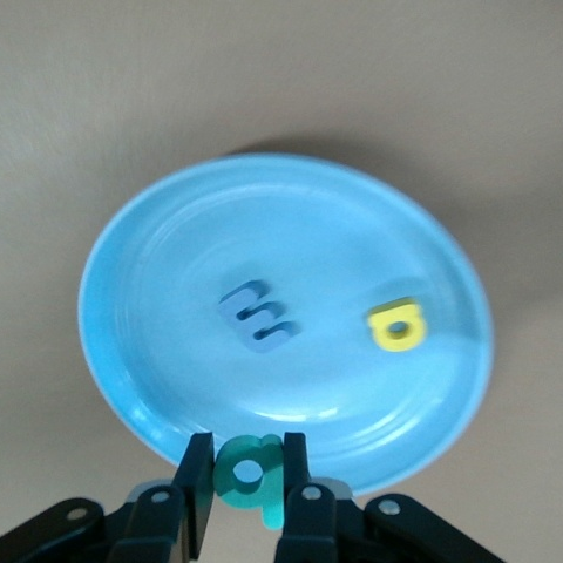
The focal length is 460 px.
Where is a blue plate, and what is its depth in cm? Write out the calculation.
Pixel: (235, 286)
Opposite edges: (82, 284), (492, 352)
Span in pixels = √((492 - 82)² + (352 - 284)²) = 416 px
Real span ≈ 19.2 cm
Depth = focal length · real span / span in pixels = 460 · 19.2 / 416 = 21.2 cm
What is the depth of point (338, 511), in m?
0.115
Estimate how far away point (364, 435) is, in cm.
25.5
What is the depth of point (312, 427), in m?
0.261
